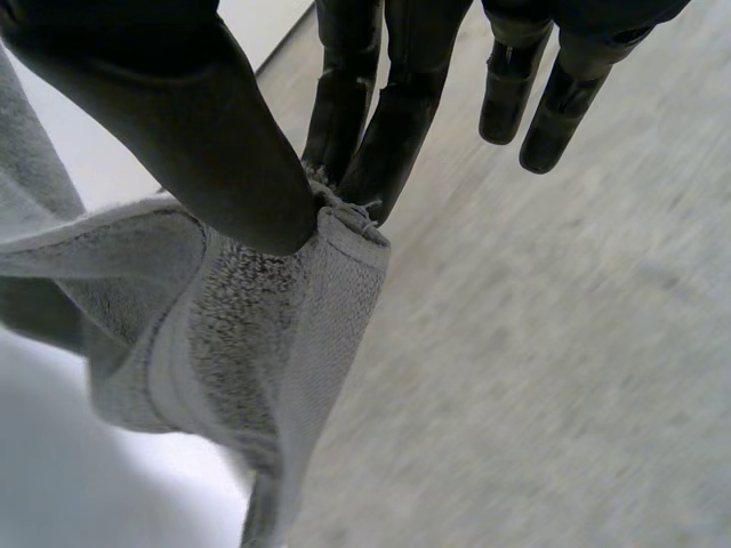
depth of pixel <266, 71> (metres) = 0.97
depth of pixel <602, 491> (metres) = 0.47
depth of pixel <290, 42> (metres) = 0.96
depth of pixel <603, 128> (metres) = 0.60
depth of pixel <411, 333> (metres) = 0.62
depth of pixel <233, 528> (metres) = 0.57
